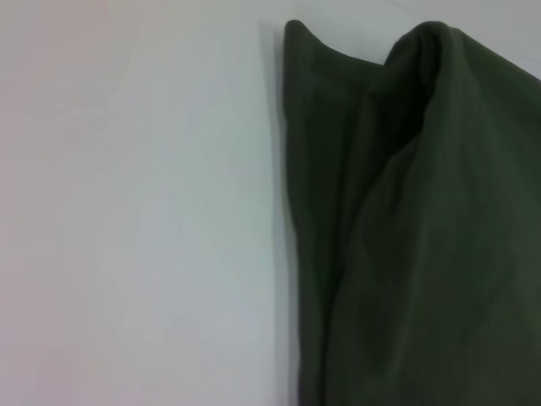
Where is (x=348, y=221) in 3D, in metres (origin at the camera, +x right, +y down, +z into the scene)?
(0.040, 0.007, 0.247)

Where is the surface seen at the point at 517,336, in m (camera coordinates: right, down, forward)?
(0.119, 0.061, 0.244)

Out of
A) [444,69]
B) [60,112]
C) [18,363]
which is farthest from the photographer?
[444,69]

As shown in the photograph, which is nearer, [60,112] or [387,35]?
[60,112]

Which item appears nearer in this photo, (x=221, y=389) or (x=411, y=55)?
(x=221, y=389)

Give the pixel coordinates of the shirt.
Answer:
(406, 238)

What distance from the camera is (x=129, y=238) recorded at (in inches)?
7.87

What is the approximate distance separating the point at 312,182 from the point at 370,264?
0.157ft

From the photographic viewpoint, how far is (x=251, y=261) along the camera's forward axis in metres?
0.217

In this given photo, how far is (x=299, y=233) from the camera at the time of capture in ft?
0.766

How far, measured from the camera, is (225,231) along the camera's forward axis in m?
0.218

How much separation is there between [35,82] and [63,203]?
0.189ft

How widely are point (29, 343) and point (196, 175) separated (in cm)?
9.3

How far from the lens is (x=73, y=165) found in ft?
0.674

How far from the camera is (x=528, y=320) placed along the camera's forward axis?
9.82 inches

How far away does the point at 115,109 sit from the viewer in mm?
226

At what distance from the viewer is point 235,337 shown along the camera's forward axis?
0.653 ft

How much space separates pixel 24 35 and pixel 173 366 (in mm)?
154
